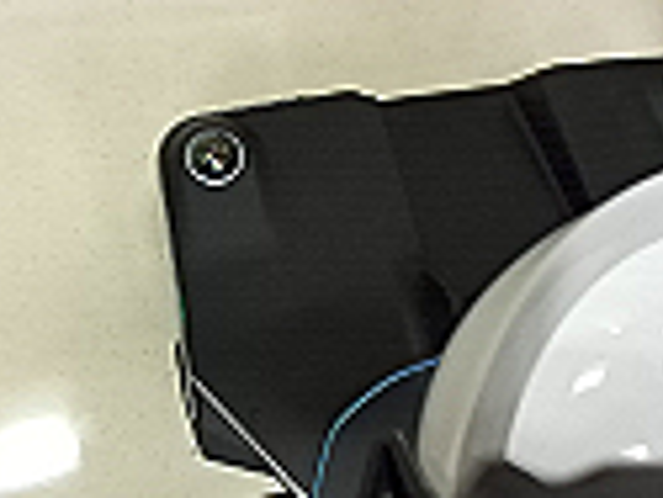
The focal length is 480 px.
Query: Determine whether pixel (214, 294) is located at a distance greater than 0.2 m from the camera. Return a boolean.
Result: true
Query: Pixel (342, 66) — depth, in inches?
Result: 32.1 in
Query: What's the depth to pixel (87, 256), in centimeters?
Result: 70.3 cm
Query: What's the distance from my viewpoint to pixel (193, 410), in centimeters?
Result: 39.7 cm
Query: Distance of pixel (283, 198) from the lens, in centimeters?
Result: 45.5 cm
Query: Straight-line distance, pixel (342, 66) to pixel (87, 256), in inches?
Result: 19.9 in
